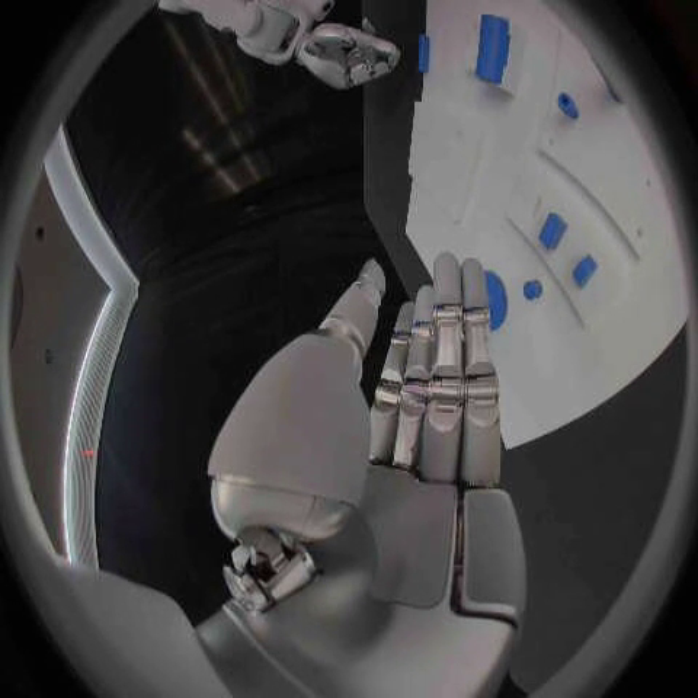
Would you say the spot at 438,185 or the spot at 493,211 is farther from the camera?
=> The spot at 438,185.
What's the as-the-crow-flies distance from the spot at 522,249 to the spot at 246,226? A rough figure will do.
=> ~62 inches.
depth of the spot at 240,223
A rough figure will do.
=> ~48 inches.
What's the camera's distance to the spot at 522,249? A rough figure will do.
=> ~5 inches.
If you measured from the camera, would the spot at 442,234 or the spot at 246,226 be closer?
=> The spot at 442,234.
